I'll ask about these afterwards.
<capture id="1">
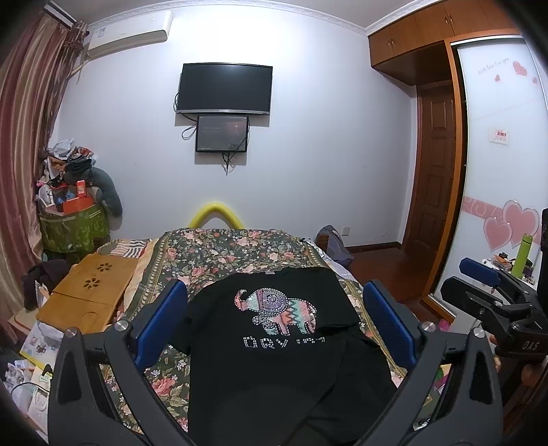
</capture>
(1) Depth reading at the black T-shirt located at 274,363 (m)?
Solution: 0.30 m
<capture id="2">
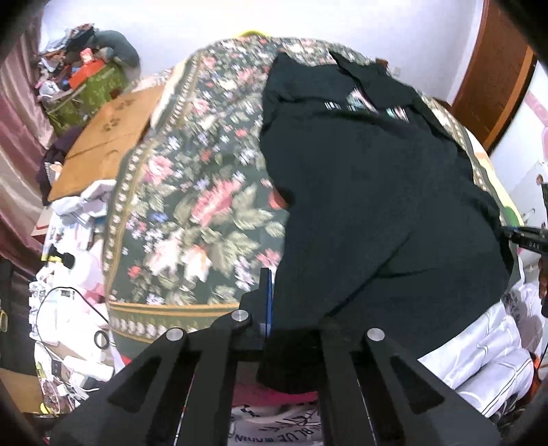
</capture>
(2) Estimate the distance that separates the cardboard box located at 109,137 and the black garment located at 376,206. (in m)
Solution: 0.66 m
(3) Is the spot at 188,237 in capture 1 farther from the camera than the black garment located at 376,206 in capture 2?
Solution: yes
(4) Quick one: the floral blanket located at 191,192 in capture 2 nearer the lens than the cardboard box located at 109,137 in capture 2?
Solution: yes
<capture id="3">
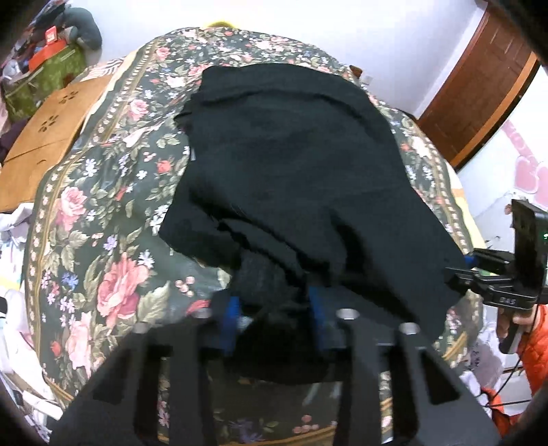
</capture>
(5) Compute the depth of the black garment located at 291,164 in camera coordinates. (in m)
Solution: 0.17 m
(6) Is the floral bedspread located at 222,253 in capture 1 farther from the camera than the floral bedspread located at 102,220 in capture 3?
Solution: yes
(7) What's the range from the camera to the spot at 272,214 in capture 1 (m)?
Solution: 1.84 m
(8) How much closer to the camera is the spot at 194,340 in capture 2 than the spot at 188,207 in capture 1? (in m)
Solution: 1.57 m
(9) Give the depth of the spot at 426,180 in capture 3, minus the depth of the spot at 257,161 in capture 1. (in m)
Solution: -1.35 m
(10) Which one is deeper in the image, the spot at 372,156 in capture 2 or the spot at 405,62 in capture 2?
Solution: the spot at 405,62 in capture 2
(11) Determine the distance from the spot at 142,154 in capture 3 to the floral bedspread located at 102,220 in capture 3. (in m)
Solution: 0.09 m
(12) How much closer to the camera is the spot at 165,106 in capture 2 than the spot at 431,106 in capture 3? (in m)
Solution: 1.15 m
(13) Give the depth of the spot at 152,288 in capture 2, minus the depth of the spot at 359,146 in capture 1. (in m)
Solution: -1.68 m
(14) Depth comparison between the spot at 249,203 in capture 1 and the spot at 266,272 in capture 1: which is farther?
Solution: the spot at 249,203 in capture 1
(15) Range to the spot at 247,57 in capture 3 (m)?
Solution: 0.48 m
